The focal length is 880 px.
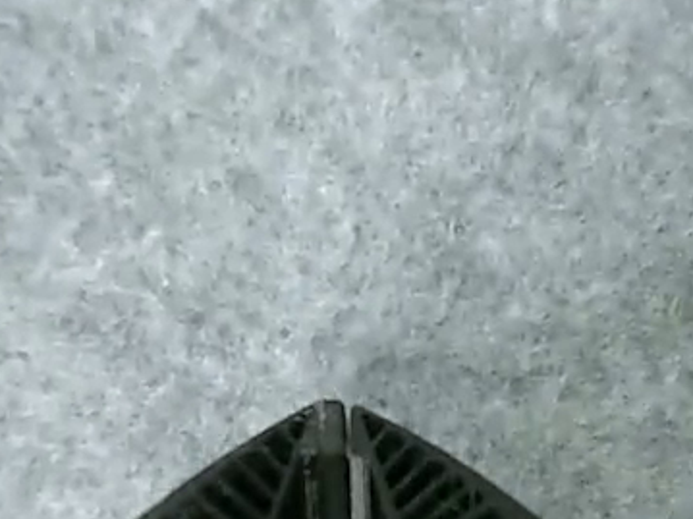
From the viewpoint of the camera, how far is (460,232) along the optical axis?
0.529 feet

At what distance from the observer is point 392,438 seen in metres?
0.121

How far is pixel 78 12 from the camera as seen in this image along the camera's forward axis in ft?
0.530

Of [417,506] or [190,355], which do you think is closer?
[417,506]

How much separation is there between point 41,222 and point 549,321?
0.095m

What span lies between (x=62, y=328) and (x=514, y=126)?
0.298 ft

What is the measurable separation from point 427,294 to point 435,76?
0.040 meters

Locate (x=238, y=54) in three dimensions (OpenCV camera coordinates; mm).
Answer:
(-19, -37, 161)

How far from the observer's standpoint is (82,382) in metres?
0.164

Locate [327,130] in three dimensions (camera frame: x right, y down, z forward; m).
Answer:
(-0.004, -0.024, 0.161)

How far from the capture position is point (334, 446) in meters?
0.123

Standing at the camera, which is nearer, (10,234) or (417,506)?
(417,506)

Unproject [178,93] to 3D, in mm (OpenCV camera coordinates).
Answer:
(-30, -30, 162)

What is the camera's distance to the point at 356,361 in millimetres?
163

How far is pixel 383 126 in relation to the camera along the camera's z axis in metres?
0.161

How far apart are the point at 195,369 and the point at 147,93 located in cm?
5.1

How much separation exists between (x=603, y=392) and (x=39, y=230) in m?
0.108

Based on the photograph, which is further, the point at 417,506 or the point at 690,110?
the point at 690,110

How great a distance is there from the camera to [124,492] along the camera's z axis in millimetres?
165

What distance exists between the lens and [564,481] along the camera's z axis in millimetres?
162

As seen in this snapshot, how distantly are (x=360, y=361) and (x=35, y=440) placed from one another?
0.062m
